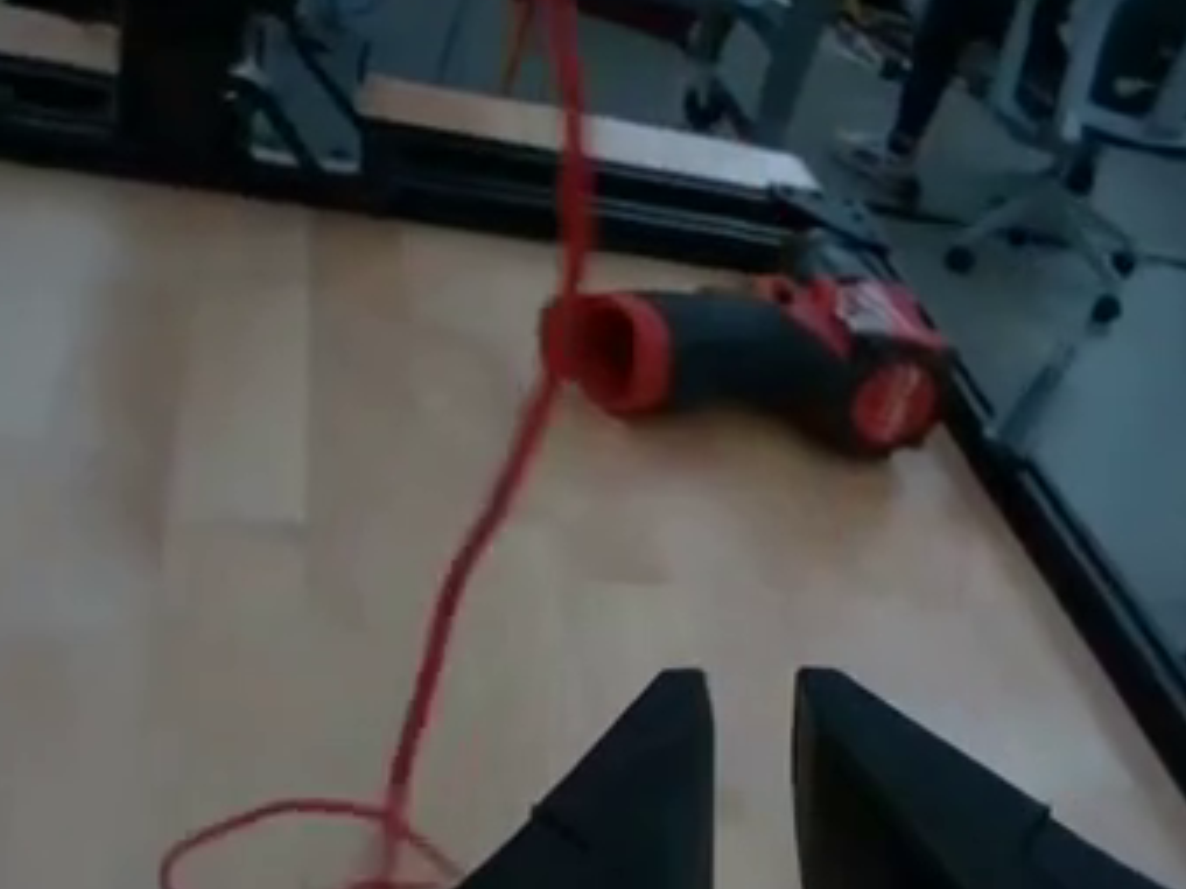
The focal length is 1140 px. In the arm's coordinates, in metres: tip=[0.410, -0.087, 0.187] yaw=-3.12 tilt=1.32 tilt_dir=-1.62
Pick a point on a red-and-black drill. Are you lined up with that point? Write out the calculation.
Red-and-black drill: at (760, 362)
Spot straight below the gripper: below the picture
Gap right in the picture ≈ 0.077 m
Gap up in the picture ≈ 0.353 m
Picture right, in the arm's axes = (cos(yaw), sin(yaw)) = (cos(-3.12), sin(-3.12)) = (-1.000, -0.022)
Picture up, in the arm's axes = (-sin(yaw), cos(yaw)) = (0.022, -1.000)
Move = gap right × picture right + gap up × picture up = 0.077 × (-1.000, -0.022) + 0.353 × (0.022, -1.000) = (-0.069, -0.355) m
Target = tip + move = (0.410, -0.087) + (-0.069, -0.355) = (0.341, -0.442) m
Distance to move = √((-0.069)² + (-0.355)²) = 0.362 m
Lined up (within 0.02 m)? 0.362 ≥ 0.02, so no
